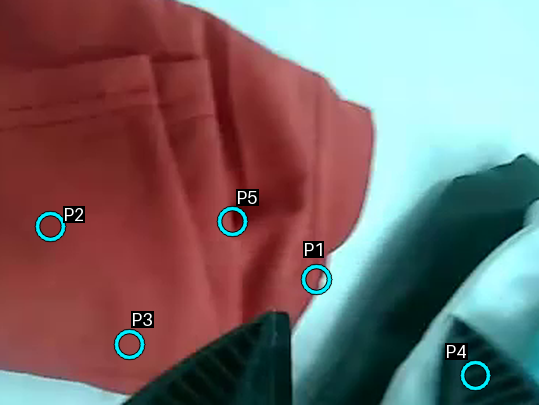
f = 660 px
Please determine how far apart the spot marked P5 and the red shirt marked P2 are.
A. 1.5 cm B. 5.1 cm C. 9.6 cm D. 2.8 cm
B. 5.1 cm
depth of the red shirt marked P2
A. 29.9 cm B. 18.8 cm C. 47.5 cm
B. 18.8 cm
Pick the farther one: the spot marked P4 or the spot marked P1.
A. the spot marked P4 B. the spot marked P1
B. the spot marked P1
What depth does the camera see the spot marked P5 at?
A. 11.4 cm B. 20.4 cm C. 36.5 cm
B. 20.4 cm
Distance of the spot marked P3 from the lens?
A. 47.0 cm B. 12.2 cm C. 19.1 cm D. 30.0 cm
C. 19.1 cm
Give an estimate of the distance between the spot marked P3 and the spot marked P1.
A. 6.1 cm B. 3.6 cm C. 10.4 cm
A. 6.1 cm
